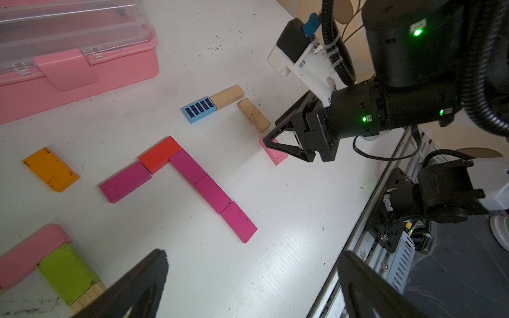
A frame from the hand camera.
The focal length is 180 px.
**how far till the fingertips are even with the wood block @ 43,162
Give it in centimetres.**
14.8

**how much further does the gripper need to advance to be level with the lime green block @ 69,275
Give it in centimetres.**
6.4

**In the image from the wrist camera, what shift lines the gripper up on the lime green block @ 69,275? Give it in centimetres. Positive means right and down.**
[-21.5, 12.0]

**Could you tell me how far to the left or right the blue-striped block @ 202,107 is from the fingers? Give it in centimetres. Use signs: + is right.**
-9.9

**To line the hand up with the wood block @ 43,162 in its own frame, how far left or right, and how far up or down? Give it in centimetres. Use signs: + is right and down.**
[-28.3, 2.5]

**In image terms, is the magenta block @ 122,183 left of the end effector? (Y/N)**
Y.

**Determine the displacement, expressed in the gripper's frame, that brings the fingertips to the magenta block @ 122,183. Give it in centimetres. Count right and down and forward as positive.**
[-19.0, 5.9, 15.2]

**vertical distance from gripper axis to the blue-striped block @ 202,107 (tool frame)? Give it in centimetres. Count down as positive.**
-1.5

